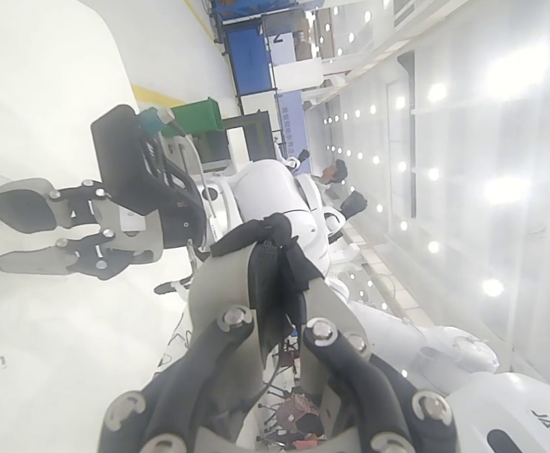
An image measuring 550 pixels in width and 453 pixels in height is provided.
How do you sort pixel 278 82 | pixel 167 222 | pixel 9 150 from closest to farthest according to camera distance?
pixel 167 222, pixel 9 150, pixel 278 82

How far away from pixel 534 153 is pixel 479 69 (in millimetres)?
1629

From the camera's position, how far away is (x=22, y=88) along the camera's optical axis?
1.282ft

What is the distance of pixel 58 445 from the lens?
309 millimetres

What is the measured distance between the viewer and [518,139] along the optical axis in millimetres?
4391

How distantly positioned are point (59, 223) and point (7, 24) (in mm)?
284

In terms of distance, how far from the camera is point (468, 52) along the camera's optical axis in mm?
5059

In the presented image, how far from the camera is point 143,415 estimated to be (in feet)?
0.232

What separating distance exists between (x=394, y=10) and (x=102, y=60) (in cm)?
716.8

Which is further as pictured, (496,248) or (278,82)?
(278,82)

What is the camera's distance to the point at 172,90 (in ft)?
10.528

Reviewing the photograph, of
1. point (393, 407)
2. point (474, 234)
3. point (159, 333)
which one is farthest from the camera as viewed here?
point (474, 234)

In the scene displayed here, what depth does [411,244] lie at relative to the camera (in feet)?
22.463

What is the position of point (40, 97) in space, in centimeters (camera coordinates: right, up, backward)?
(-29.7, 16.1, -41.7)

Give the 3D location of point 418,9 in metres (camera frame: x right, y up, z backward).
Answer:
(2.441, 3.608, -5.412)

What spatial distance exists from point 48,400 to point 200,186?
0.904 ft

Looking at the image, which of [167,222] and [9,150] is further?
[9,150]

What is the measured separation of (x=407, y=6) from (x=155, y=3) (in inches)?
180.18

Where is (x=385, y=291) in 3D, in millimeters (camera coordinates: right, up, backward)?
(2465, -1485, -6517)

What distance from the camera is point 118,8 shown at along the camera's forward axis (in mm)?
2397

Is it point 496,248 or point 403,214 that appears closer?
point 496,248

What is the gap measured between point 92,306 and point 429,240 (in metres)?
6.941

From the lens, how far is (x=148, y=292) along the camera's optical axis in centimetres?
56.4
